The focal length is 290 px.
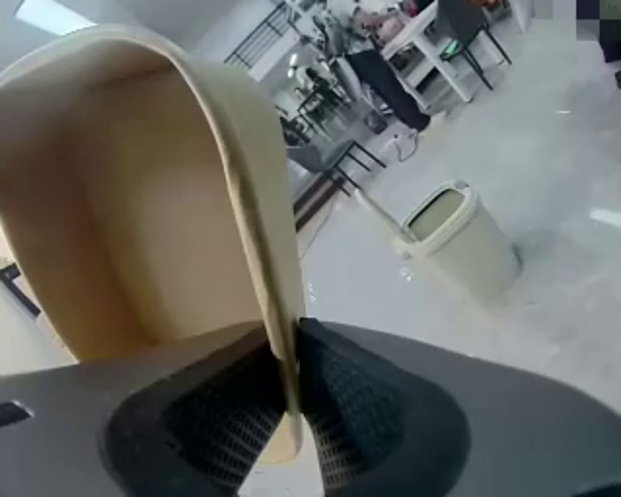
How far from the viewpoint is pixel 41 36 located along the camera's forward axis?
4.262 ft

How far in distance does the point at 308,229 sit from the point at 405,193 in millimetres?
1371

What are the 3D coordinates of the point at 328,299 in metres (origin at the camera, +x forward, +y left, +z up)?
(1.933, -0.112, -0.326)

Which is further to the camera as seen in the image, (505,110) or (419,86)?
(419,86)

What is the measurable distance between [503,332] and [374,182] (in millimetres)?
1853

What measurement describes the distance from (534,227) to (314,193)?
267.7 centimetres

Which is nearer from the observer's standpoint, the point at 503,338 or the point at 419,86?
the point at 503,338

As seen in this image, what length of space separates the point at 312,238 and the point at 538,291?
215.4 cm

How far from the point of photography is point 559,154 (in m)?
1.017

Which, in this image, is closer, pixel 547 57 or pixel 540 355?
pixel 540 355

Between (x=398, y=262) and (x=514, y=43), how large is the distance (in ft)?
6.953

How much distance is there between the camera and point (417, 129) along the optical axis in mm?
2259

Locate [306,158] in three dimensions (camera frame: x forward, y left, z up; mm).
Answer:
(2384, 29, 746)

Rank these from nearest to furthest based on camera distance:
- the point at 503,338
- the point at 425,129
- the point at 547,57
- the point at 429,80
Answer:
the point at 503,338 < the point at 547,57 < the point at 425,129 < the point at 429,80

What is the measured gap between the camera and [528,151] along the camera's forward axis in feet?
3.912

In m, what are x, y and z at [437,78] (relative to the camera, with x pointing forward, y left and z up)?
(2.901, -1.523, 1.893)

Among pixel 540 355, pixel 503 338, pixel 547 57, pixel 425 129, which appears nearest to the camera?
pixel 540 355

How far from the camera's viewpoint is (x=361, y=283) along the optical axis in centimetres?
174.7

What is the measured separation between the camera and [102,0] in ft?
4.450

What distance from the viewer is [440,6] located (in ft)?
4.612

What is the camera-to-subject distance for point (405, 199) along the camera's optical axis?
190.9 cm

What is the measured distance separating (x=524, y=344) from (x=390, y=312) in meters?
0.653

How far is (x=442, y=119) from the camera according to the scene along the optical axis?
213.3 cm
